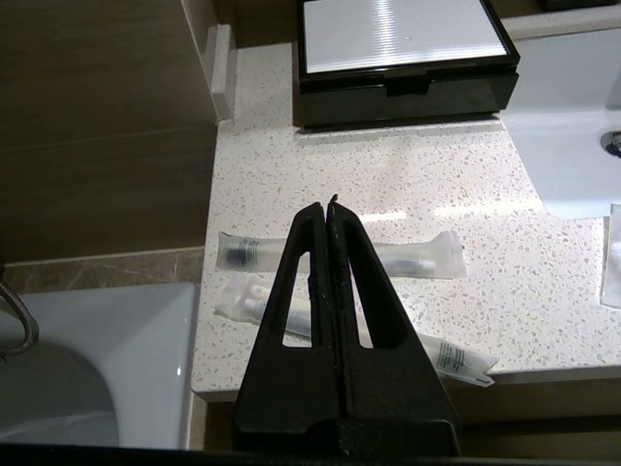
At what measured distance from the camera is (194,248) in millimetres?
720

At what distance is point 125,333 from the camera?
1.985ft

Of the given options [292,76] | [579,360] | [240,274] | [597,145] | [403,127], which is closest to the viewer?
[579,360]

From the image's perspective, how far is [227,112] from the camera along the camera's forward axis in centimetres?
49.3

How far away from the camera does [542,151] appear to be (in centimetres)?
63.1

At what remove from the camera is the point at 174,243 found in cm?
70.4

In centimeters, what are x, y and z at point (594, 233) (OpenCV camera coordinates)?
(24.6, 0.1, 37.5)

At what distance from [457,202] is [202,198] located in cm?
36.7

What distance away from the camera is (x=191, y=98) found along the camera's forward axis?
0.471m

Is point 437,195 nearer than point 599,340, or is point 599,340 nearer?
point 599,340

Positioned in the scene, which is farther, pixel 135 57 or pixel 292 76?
pixel 292 76

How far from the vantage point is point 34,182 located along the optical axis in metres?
0.563

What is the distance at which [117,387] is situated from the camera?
22.01 inches

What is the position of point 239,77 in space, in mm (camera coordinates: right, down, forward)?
(-96, -206, 553)

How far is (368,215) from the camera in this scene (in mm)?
406

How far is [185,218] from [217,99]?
233mm

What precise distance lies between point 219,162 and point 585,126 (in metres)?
0.556

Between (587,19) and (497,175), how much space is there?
1.025ft

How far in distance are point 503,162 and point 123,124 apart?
0.427 metres

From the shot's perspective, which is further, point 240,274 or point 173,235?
point 173,235

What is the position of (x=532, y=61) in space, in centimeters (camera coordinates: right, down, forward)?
(30.4, -23.7, 59.4)

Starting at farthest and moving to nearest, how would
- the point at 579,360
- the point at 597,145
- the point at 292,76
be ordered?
the point at 597,145
the point at 292,76
the point at 579,360

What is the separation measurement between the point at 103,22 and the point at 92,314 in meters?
0.428
